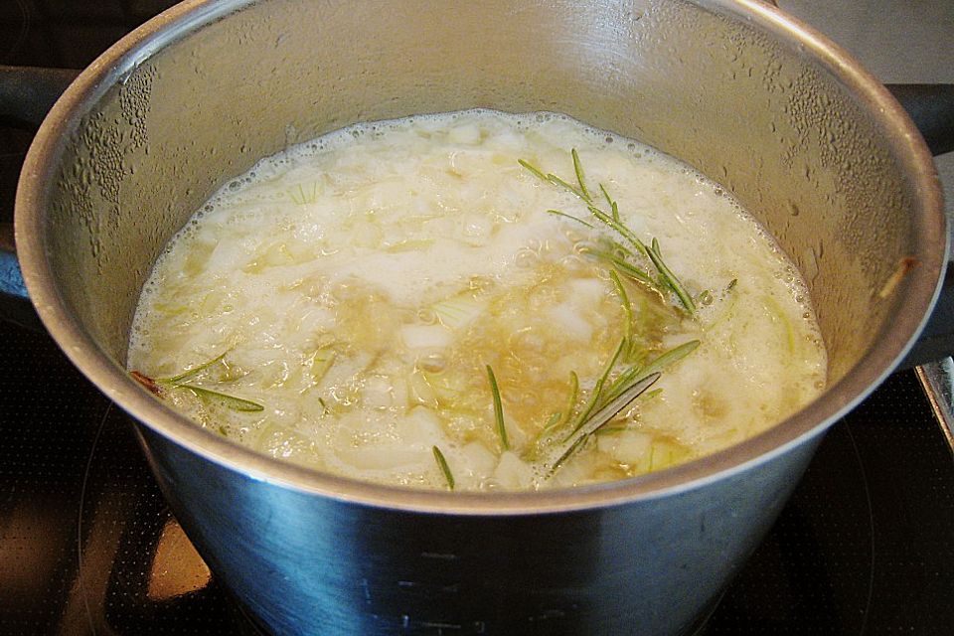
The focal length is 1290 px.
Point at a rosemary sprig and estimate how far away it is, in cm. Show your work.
Pixel: (614, 224)
Endpoints: (517, 160), (694, 301)
Apparent span = sqrt((694 - 517)**2 + (301 - 160)**2) = 226 px
True span ~ 5.9 cm
Depth = focal length * true span / apparent span = 1290 * 5.9 / 226 = 33.7 cm
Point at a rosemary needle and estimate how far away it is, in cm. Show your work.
Pixel: (601, 419)
Endpoints: (547, 471), (658, 372)
Apparent span = sqrt((658 - 547)**2 + (471 - 372)**2) = 149 px
True span ~ 3.4 cm
Depth = focal length * true span / apparent span = 1290 * 3.4 / 149 = 29.4 cm
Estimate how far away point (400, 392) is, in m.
0.301
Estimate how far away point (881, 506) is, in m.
0.324
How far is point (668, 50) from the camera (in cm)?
35.3
